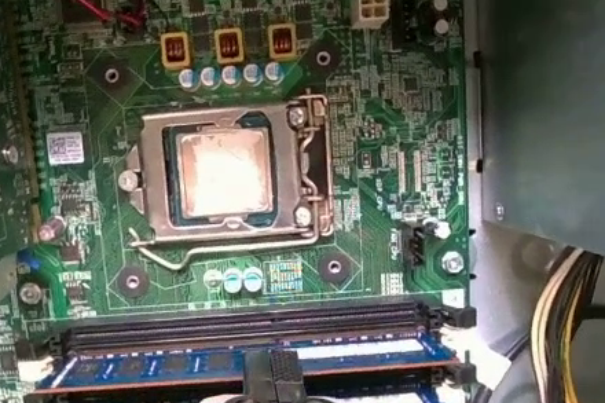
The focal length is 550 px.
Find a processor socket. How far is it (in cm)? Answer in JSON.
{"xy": [217, 176], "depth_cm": 19.2}
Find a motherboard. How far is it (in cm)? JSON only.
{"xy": [178, 101], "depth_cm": 19.3}
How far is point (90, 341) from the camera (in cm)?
20.0
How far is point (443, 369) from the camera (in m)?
0.190
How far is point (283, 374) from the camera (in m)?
0.157
